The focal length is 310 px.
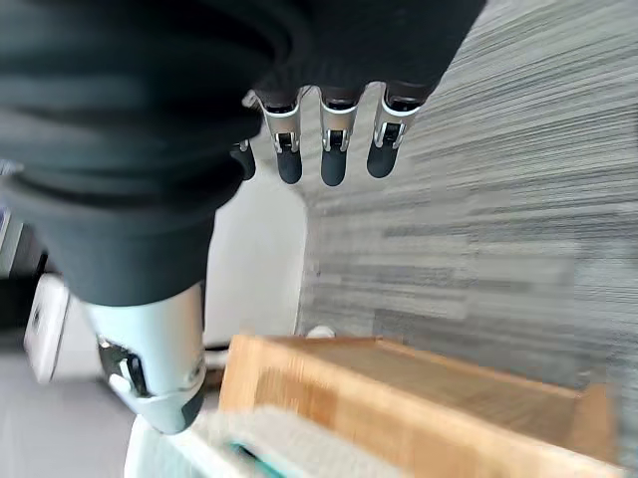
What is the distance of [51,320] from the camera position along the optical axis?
0.507 m

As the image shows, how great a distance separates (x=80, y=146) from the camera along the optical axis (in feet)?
0.152

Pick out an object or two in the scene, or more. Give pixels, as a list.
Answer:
- stand (398, 399)

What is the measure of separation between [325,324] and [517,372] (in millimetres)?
447

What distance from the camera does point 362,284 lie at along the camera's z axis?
80.0cm

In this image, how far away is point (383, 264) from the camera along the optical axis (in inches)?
30.23

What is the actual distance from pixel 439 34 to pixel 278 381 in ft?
1.214

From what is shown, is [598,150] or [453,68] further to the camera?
[453,68]

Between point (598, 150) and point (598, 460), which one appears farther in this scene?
point (598, 150)

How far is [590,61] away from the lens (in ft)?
1.802

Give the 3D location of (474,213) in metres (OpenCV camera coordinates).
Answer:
(0.348, -0.082, 0.642)

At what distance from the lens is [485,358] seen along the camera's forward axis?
58.6 centimetres

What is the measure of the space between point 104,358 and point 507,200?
0.700 metres

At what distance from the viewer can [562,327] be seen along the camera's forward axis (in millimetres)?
513

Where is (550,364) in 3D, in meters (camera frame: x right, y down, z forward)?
(0.407, 0.183, 0.516)

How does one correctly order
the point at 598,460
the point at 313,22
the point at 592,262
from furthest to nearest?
1. the point at 592,262
2. the point at 598,460
3. the point at 313,22

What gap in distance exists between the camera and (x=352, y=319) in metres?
0.809

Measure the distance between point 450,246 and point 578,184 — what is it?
0.754ft
